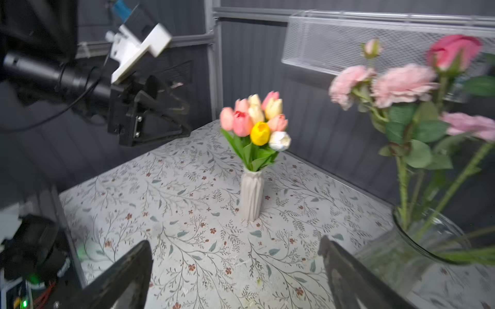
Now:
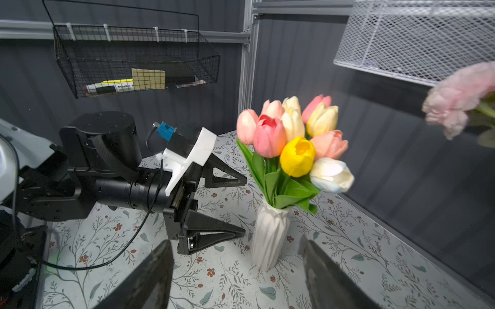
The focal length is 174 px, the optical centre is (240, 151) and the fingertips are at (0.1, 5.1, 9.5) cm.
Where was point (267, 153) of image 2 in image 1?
[242, 134]
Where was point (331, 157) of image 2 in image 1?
[280, 130]
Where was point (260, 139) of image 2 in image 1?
[237, 126]
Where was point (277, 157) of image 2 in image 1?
[249, 135]
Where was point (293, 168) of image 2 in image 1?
[258, 140]
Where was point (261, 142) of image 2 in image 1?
[238, 127]
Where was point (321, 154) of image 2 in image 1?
[273, 129]
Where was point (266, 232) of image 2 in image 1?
[249, 191]
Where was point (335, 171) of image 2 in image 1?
[280, 137]
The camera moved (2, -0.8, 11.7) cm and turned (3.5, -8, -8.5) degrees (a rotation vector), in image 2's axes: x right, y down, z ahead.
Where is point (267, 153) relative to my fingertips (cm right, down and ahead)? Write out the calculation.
Same point in image 1: (242, 134)
Lens distortion: small
With the camera's turn undone = (242, 134) rotated by (-3.5, 8, 8.5) degrees = (268, 147)
Disparity in y = 147 - 153 = -6 px, too small to triangulate
Depth ≈ 18.8 cm
Right of the camera = (x - centre x) · depth / focal length = (267 - 240) · 18.8 / 174 = 2.9 cm
Down from the camera = (y - centre y) · depth / focal length = (153 - 151) · 18.8 / 174 = 0.2 cm
From the fingertips = (right, down, depth) - fingertips = (2.9, 0.2, 18.8) - (0.1, 5.1, 9.5) = (2.8, -4.9, 9.3) cm
Would closing now pinch that exact spot? no
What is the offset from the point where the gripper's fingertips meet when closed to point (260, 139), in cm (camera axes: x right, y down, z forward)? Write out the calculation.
Same point in image 1: (237, 126)
Lens distortion: small
With the camera's turn undone = (237, 126) rotated by (-3.5, 8, 8.5) degrees = (264, 138)
Disparity in x = 264 - 260 = 4 px, too small to triangulate
Depth ≈ 18.3 cm
Right of the camera = (x - centre x) · depth / focal length = (260 - 240) · 18.3 / 174 = 2.1 cm
Down from the camera = (y - centre y) · depth / focal length = (139 - 151) · 18.3 / 174 = -1.3 cm
From the fingertips = (right, down, depth) - fingertips = (2.1, -1.3, 18.3) - (0.1, 5.1, 9.5) = (2.0, -6.4, 8.8) cm
Would closing now pinch that exact spot? no
